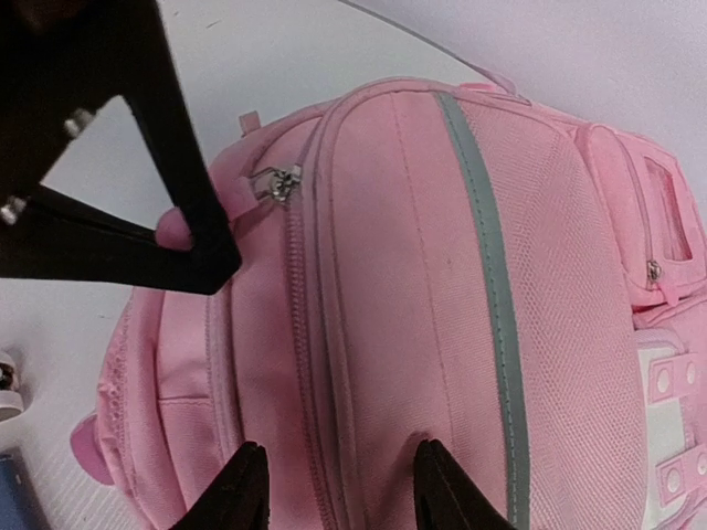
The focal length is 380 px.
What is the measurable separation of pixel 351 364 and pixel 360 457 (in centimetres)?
2.5

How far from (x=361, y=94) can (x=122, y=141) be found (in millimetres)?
239

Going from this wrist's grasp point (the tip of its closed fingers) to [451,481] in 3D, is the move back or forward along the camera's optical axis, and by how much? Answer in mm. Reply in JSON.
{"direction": "back", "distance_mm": 25}

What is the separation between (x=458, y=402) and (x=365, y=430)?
0.098 feet

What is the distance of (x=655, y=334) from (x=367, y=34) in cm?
45.3

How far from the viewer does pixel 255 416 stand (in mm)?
102

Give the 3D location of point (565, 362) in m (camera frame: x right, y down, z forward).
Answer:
(0.079, 0.035, 0.119)

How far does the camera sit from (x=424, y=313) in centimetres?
11.0

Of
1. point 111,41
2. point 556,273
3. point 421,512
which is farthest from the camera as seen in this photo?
point 556,273

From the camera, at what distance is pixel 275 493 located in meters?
0.094

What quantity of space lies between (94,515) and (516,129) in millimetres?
295

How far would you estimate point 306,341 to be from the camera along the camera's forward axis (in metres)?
0.103

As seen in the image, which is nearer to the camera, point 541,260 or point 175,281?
point 175,281

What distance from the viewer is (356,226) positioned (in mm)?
113

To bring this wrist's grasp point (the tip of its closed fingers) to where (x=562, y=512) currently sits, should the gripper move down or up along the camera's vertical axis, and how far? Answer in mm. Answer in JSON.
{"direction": "down", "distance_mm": 34}

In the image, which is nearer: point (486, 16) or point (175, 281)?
point (175, 281)

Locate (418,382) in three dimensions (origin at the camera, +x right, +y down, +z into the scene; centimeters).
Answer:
(2.0, 3.3, 10.2)

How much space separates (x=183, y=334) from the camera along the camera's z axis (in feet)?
0.428

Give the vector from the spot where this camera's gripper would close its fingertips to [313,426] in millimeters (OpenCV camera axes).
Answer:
(-11, -8, 2)

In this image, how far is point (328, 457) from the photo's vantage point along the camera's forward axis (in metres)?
0.092

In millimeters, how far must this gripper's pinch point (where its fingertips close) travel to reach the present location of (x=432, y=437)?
22

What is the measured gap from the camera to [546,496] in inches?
3.88

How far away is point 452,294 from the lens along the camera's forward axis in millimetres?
114

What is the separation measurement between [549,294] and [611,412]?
55mm

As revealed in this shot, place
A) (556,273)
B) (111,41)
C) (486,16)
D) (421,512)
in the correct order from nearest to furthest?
(111,41)
(421,512)
(556,273)
(486,16)

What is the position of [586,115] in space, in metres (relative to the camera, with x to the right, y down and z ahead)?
(0.340, -0.213, 0.437)
